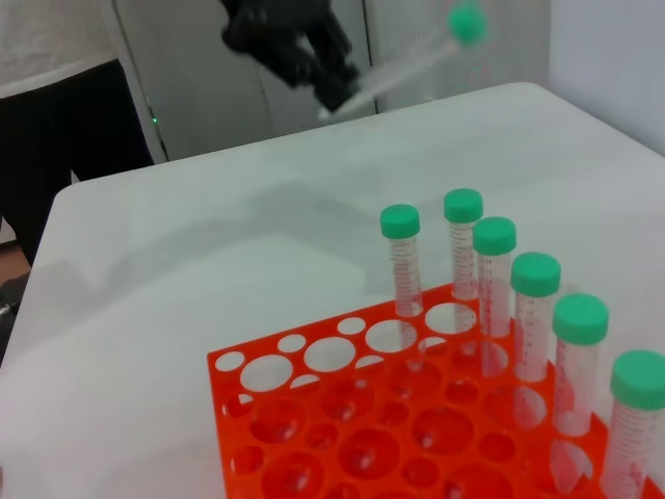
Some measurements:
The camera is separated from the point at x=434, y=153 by 71.1 cm.
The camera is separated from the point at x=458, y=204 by 34.3 cm.
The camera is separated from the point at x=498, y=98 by 82.3 cm.
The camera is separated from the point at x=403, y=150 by 72.9 cm.
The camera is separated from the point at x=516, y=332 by 30.9 cm.
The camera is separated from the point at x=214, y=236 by 61.7 cm.
